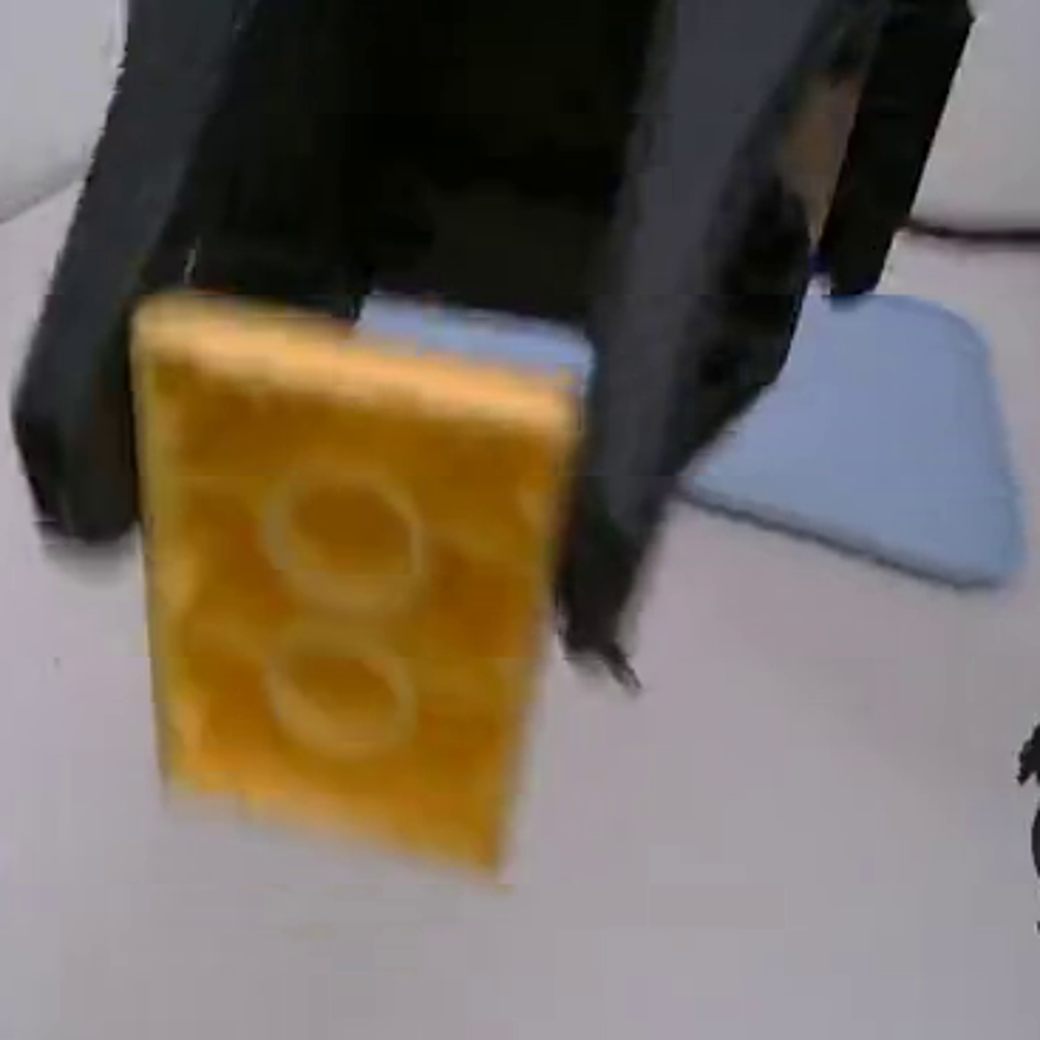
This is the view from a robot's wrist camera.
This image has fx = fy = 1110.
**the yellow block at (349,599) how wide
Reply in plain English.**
Side to side, the width of the yellow block at (349,599) is about 1.1 inches.

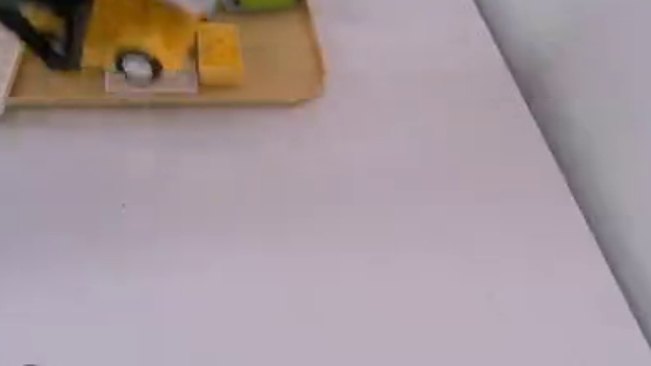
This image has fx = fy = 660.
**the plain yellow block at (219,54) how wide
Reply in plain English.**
Side to side, the width of the plain yellow block at (219,54) is about 1.4 inches.

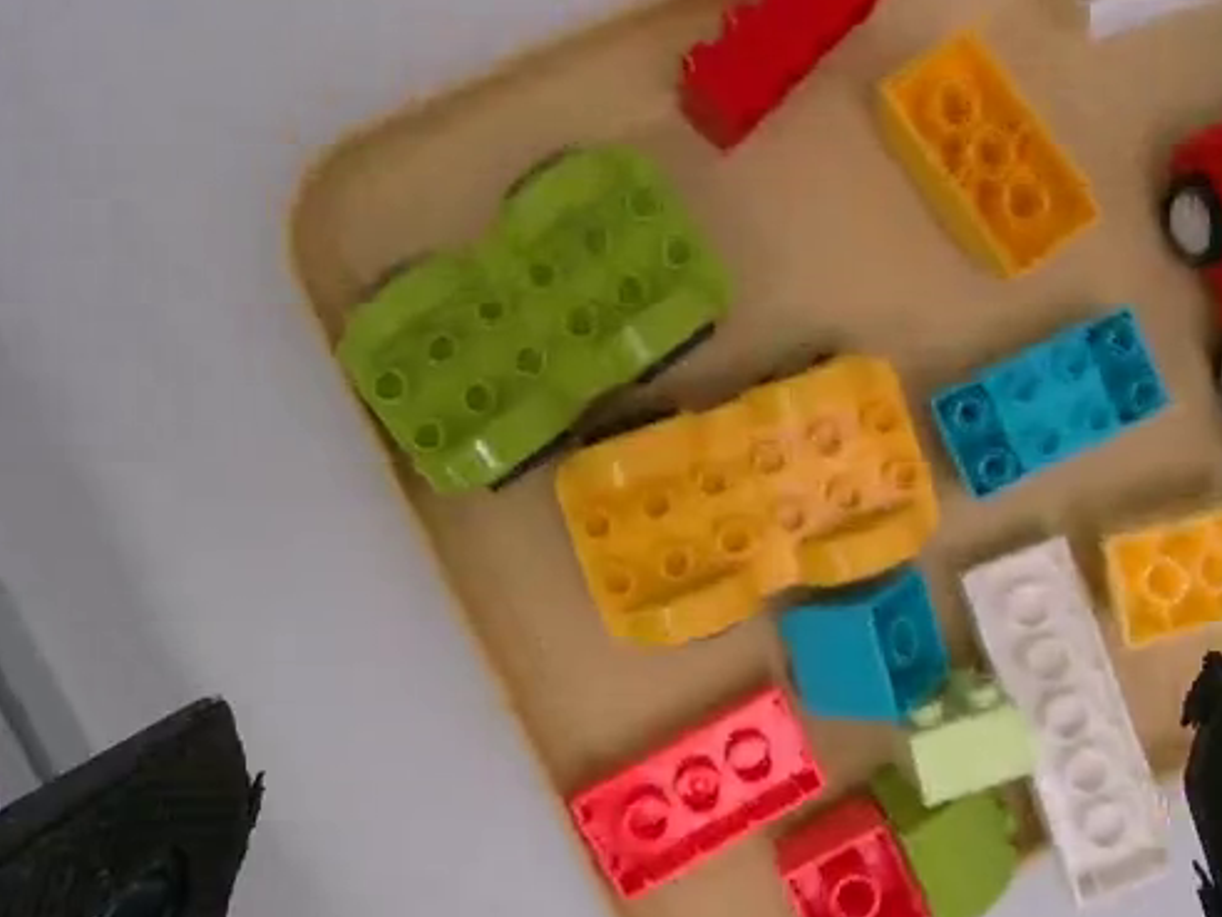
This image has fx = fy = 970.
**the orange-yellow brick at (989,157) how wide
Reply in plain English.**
Side to side, the width of the orange-yellow brick at (989,157) is about 1.4 inches.

